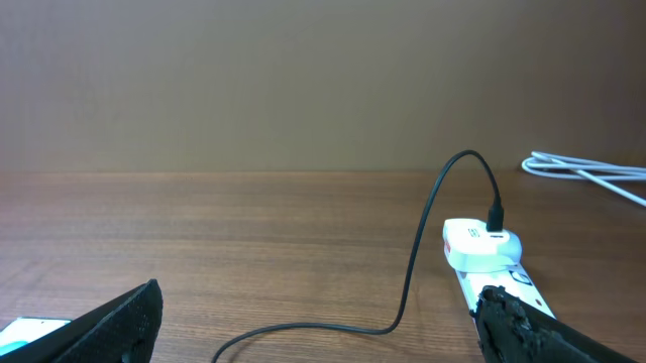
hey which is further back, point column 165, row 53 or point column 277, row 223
Point column 165, row 53
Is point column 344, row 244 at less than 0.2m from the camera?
No
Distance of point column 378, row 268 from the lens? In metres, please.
0.381m
